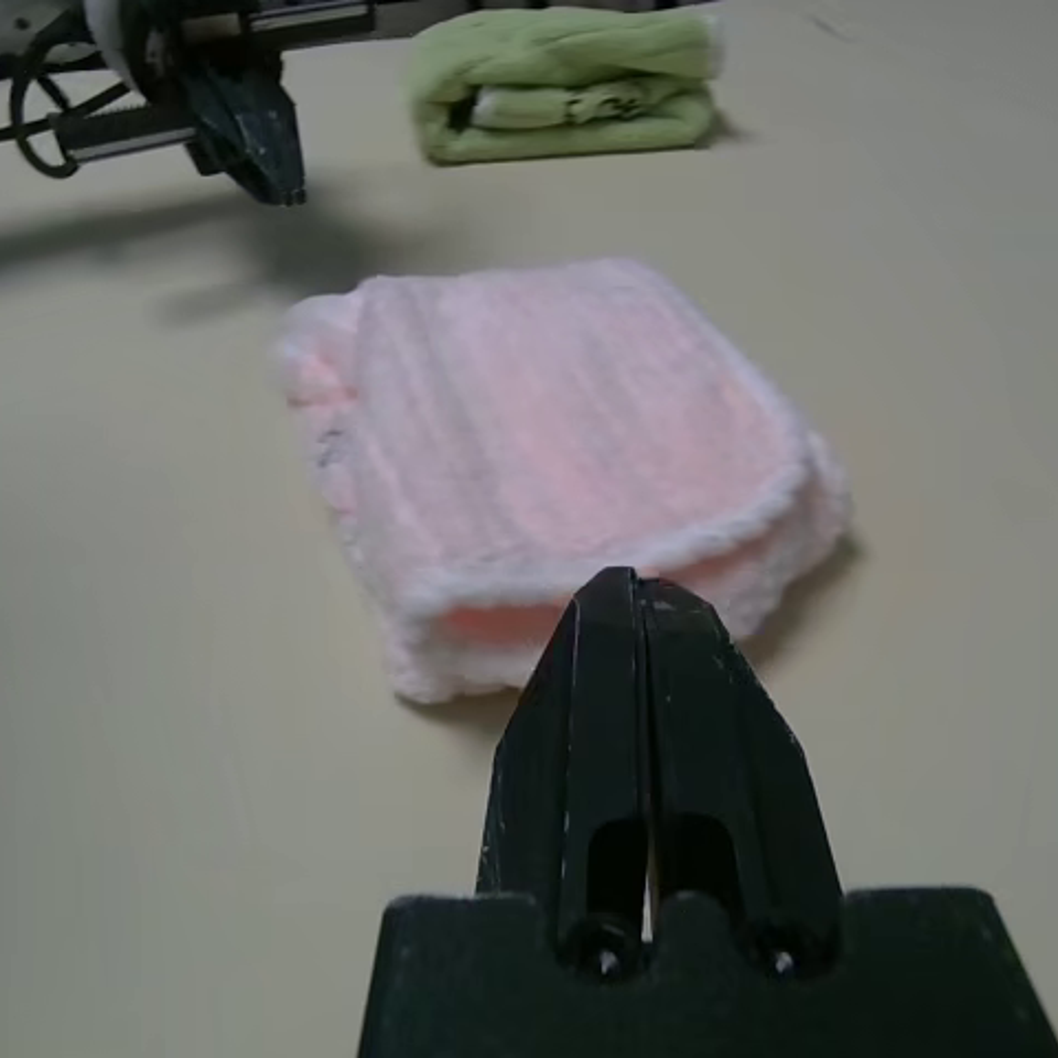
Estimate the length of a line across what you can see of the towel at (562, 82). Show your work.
True size ≈ 16.2 cm
Opposite edges: (410, 90), (712, 75)
Size in the image = sqrt((712 - 410)^2 + (90 - 75)^2) = 302 px
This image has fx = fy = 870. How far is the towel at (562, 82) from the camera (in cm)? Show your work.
Distance = focal length * true size / size in the image = 870 * 16.2 / 302 = 46.7 cm
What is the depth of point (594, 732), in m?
0.087
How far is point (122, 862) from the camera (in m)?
0.182
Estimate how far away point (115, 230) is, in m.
0.407
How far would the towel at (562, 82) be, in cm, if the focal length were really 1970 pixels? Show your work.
Distance = focal length * true size / size in the image = 1970 * 16.2 / 302 = 105.7 cm
